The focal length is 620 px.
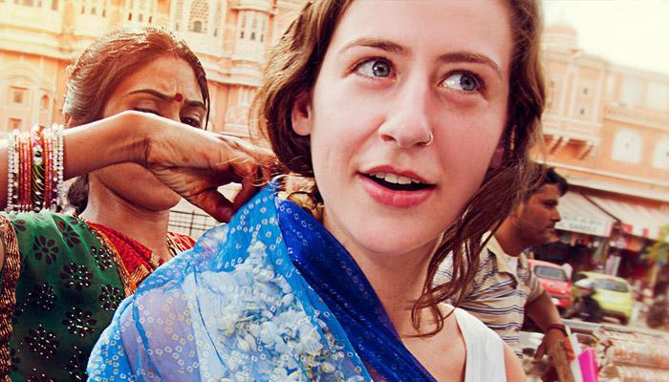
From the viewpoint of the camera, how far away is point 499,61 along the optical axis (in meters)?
0.83

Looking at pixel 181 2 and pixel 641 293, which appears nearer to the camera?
pixel 181 2

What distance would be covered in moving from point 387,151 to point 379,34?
151mm

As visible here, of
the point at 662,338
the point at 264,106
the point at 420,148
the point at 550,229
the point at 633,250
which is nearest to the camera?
the point at 420,148

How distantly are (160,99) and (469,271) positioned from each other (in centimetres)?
75

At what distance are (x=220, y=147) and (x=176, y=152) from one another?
0.07 meters

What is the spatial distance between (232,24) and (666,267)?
3.74 m

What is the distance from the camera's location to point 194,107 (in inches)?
54.7

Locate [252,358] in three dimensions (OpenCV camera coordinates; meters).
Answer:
(-0.10, 0.20, 0.72)

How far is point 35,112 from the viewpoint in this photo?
2682 millimetres

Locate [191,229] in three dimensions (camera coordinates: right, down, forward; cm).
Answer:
(-65, 18, 279)

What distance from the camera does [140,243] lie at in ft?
4.48

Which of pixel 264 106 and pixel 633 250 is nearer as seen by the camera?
pixel 264 106

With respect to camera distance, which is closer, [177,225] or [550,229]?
[550,229]

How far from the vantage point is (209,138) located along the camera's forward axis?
939 millimetres

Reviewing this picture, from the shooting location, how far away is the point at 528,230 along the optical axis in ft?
7.45

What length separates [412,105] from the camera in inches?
29.1

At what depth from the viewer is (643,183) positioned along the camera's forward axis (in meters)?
6.37

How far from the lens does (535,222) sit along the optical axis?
2.41 meters

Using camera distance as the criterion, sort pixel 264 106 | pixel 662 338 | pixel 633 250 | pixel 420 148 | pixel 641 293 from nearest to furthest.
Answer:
pixel 420 148 → pixel 264 106 → pixel 662 338 → pixel 641 293 → pixel 633 250

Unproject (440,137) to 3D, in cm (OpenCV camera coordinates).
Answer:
(13, -7, 77)

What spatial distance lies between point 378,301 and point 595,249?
6.55 m

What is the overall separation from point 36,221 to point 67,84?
0.46 m
